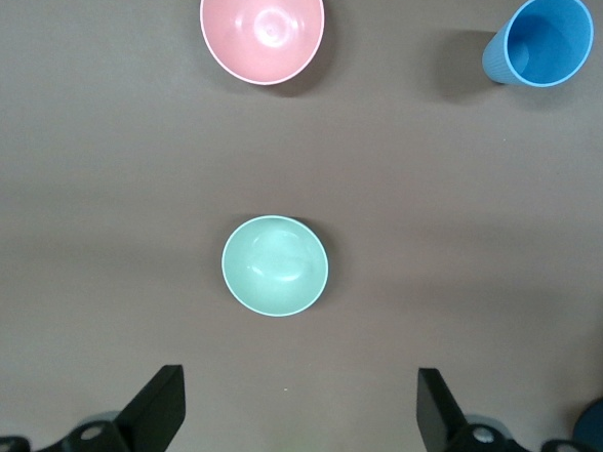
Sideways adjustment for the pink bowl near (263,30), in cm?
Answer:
left 7
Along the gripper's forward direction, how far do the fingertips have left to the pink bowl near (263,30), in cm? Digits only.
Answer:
34
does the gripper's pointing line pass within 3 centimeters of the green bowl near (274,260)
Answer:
No
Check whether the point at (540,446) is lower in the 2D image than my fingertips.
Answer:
Yes
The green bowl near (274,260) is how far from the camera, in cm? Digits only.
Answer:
56
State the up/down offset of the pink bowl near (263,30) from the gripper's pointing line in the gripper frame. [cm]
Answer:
up 27
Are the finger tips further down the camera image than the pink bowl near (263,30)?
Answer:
Yes
